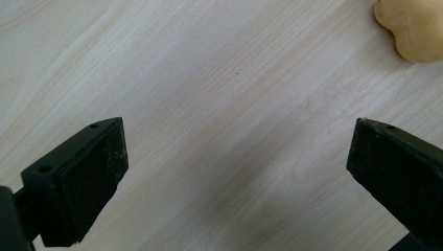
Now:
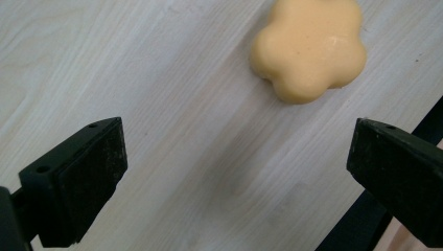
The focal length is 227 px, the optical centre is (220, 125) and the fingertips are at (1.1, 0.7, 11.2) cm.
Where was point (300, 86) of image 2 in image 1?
out of view
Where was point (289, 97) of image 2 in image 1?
[424, 50]
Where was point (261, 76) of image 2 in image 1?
[385, 25]
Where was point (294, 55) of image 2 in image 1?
out of view
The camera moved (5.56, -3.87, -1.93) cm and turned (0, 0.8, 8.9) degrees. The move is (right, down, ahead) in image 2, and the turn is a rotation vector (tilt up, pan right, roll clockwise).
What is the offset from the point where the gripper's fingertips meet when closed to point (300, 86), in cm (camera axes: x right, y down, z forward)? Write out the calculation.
Match in image 1: out of view, so can't triangulate
Depth: about 12.3 cm
Right of the camera = (x - centre x) * depth / focal length = (300 - 220) * 12.3 / 227 = 4.3 cm
Down from the camera = (y - centre y) * depth / focal length = (86 - 125) * 12.3 / 227 = -2.1 cm
Offset = (right, down, depth) - fingertips = (4.3, -2.1, 12.3) - (1.1, 0.7, 11.2) = (3.2, -2.8, 1.1) cm
Is that point where the fingertips would close? no
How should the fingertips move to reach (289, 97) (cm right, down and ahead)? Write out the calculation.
Match in image 1: (424, 50)
Lens distortion: small
Corrected for the turn = (424, 50) rotated by (0, -0.8, -8.9) degrees = (405, 21)
Parallax in x = 405 - 289 = 116 px
Pixels from centre = 405 - 220 = 185 px
Depth = (focal length * move right - pixels from centre * move ahead) / parallax = (227 * 5.56 - 185 * (-1.93)) / 116 = (1262.12 - (-357.05)) / 116 = 1619.17 / 116 = 14.0 cm
Right of the camera = (x - centre x) * depth / focal length = (289 - 220) * 14.0 / 227 = 4.3 cm
Down from the camera = (y - centre y) * depth / focal length = (97 - 125) * 14.0 / 227 = -1.7 cm
Offset = (right, down, depth) - fingertips = (4.3, -1.7, 14.0) - (1.1, 0.7, 11.2) = (3.2, -2.4, 2.8) cm
Is that point where the fingertips would close? no
